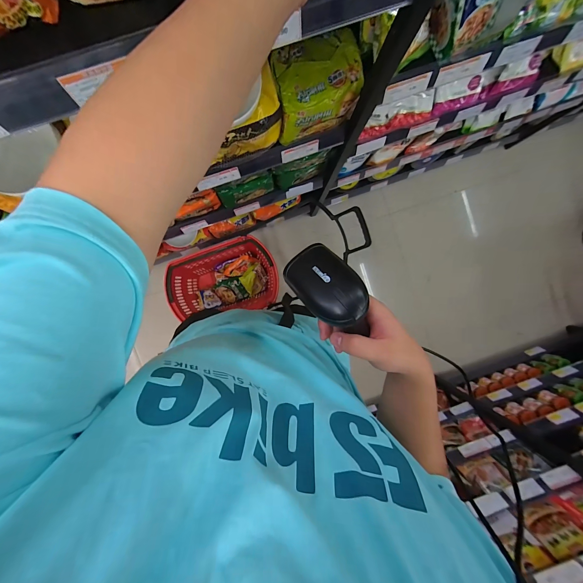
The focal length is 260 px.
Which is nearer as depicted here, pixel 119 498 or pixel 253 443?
pixel 119 498

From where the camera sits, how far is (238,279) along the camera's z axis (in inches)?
51.55

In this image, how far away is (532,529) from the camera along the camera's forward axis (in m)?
0.70

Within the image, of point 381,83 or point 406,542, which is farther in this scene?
point 381,83

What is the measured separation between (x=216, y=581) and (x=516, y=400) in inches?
58.55

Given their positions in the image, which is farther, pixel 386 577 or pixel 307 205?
pixel 307 205

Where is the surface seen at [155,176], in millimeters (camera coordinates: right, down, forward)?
(-102, -87, 200)

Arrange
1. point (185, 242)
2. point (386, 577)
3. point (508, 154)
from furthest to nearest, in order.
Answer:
point (508, 154) → point (185, 242) → point (386, 577)

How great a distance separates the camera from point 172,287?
115.0cm

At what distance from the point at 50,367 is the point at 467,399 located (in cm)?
153.8

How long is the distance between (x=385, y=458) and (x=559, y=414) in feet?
4.03

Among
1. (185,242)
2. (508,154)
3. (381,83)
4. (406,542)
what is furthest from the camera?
(508,154)

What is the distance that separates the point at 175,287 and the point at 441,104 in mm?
1182

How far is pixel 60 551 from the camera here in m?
0.12

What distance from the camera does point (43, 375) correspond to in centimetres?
13.7

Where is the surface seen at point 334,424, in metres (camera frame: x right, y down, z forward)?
(0.043, 0.133, 0.264)

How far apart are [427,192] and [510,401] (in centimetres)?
108.8

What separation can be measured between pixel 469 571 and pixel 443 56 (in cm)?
79.8

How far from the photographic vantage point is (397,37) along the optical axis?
1.392 feet

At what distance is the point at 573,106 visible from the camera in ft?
3.90

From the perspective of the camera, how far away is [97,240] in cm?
17.6

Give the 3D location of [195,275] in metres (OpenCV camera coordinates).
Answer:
(-0.507, -0.084, 1.394)

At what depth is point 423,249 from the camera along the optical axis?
149.9cm
